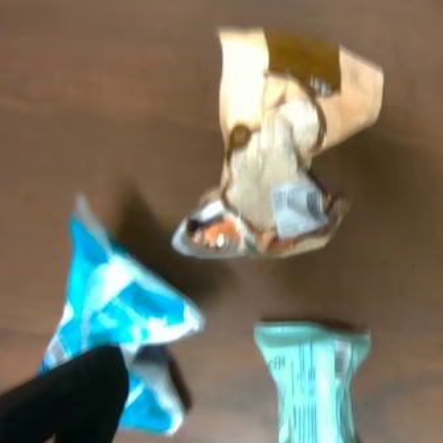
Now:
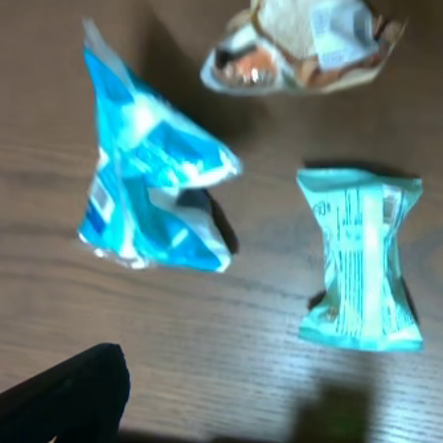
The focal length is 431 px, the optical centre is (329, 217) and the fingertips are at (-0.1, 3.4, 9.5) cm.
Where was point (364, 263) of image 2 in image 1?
[317, 419]
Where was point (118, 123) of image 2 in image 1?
[91, 282]
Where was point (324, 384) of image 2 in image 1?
out of view
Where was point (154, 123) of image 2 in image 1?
[125, 282]
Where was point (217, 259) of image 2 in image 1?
[169, 418]
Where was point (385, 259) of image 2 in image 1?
[338, 415]
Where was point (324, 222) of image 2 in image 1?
[279, 377]
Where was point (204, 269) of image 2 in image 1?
[155, 429]
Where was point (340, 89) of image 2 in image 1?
[295, 254]
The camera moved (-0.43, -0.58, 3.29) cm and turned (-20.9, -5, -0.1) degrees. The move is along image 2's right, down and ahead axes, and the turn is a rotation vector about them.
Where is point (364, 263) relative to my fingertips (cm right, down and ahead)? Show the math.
In image 1: (317, 419)
Lens distortion: small, but the shift is too small to rely on once the turn is undone
Depth by eye ≈ 27.6 cm
Right of the camera = (x − centre x) × depth ÷ focal length = (364 − 329) × 27.6 ÷ 431 = 2.2 cm
Down from the camera = (y − centre y) × depth ÷ focal length = (263 − 217) × 27.6 ÷ 431 = 2.9 cm
From the fingertips = (right, down, depth) − fingertips = (2.2, 2.9, 27.6) − (-0.1, 3.4, 9.5) = (2.3, -0.5, 18.1) cm
Is that point where the fingertips would close? no
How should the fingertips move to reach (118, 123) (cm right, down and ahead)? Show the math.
In image 1: (91, 282)
Lens distortion: small
With the camera's turn undone = (91, 282) rotated by (20.9, 5, 0.1) degrees = (136, 123)
Shift in x = 136 − 118 = 18 px
Pixels from centre = 136 − 329 = -193 px
Depth = (focal length × move right − pixels from centre × move ahead) ÷ shift = (431 × (-0.43) − (-193) × 3.29) ÷ 18 = (-185.33 − (-634.97)) ÷ 18 = 449.64 ÷ 18 = 25.0 cm
Right of the camera = (x − centre x) × depth ÷ focal length = (118 − 329) × 25.0 ÷ 431 = -12.2 cm
Down from the camera = (y − centre y) × depth ÷ focal length = (123 − 217) × 25.0 ÷ 431 = -5.5 cm
From the fingertips = (right, down, depth) − fingertips = (-12.2, -5.5, 25.0) − (-0.1, 3.4, 9.5) = (-12.1, -8.9, 15.5) cm
Is that point where the fingertips would close? no
